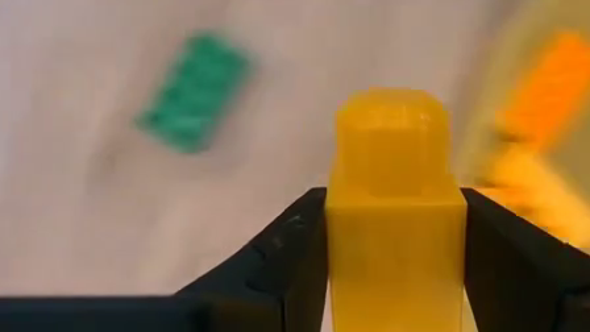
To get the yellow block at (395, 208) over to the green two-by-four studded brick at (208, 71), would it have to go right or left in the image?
left

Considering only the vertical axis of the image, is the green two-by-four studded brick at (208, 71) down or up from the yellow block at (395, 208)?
up

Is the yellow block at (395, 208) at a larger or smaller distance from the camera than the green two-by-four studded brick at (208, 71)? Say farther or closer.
closer

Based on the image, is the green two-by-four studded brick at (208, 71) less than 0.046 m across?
yes

